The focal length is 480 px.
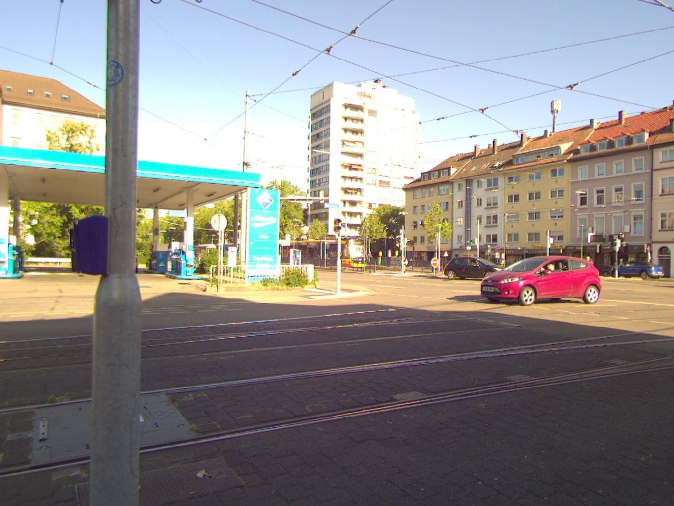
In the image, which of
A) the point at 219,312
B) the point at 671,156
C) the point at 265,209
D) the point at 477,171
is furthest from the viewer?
the point at 477,171

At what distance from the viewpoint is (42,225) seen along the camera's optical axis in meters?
48.0

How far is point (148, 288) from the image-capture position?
1723cm

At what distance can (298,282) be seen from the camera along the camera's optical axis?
19.8 m

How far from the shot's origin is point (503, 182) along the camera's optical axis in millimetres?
72704

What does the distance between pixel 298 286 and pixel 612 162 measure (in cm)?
5442

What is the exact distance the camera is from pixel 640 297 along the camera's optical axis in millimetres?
16182

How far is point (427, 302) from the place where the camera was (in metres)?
13.6

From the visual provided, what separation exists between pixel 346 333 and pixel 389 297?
779 centimetres

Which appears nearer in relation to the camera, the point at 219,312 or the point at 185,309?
the point at 219,312

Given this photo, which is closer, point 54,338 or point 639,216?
point 54,338

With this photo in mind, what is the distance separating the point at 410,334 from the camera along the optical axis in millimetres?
8243

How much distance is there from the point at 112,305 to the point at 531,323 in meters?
10.9

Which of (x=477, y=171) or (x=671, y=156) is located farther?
(x=477, y=171)

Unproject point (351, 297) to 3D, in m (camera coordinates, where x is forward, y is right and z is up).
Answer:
(15.78, 0.45, -1.40)

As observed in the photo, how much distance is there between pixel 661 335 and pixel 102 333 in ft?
31.4

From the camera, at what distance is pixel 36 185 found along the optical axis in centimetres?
2683

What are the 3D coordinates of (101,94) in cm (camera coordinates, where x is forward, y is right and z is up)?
(166, -81, 53)

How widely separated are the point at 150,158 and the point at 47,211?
34436 millimetres

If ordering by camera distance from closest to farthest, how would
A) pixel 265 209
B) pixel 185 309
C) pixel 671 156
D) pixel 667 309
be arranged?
pixel 185 309 → pixel 667 309 → pixel 265 209 → pixel 671 156

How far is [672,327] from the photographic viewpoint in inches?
380

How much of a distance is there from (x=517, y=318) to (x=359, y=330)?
4.00 m

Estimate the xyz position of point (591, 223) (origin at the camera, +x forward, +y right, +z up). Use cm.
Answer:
(6124, 3189, 352)
